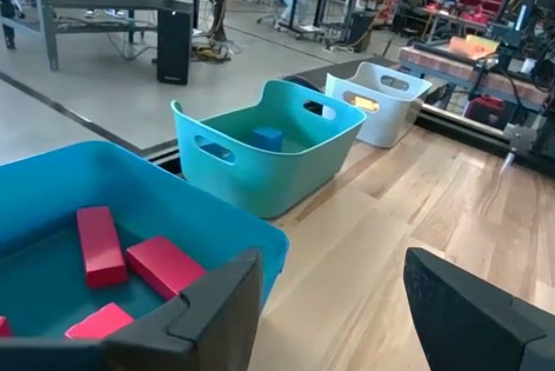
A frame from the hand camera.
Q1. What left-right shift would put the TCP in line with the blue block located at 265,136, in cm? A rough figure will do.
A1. Left: 6 cm

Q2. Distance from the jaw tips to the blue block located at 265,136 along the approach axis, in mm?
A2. 352 mm

